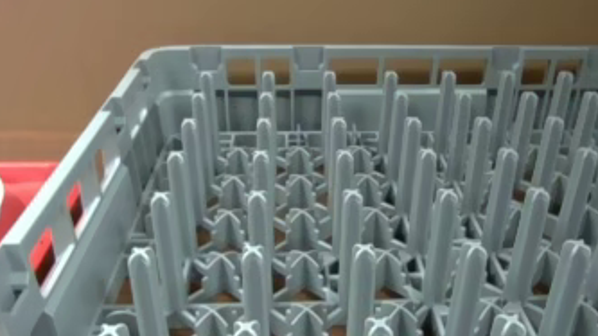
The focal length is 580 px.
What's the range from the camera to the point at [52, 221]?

Close to 309 millimeters.

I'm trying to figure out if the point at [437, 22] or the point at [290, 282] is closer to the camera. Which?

The point at [290, 282] is the nearer one.

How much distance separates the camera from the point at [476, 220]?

443 millimeters, roughly.

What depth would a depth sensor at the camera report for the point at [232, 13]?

570 millimeters from the camera.

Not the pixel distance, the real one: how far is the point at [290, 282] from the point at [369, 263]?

Estimated: 71 millimeters.

